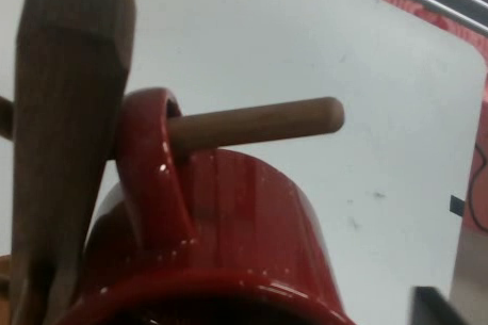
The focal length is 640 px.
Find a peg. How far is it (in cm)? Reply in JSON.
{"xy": [265, 123], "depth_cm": 14.7}
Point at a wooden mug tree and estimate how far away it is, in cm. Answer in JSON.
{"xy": [69, 103], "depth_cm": 13.8}
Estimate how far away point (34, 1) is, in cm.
12.7
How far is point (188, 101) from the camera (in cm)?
54.6
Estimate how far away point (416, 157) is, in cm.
58.7
